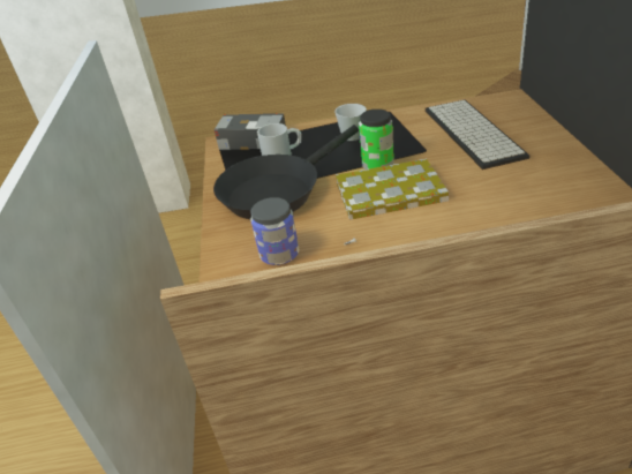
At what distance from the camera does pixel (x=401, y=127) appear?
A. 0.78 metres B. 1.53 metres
B
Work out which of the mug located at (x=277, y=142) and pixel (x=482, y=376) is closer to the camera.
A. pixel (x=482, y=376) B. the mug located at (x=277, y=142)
A
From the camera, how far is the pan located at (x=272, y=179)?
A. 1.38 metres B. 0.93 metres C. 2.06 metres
A
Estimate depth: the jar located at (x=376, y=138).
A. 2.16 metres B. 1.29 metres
B
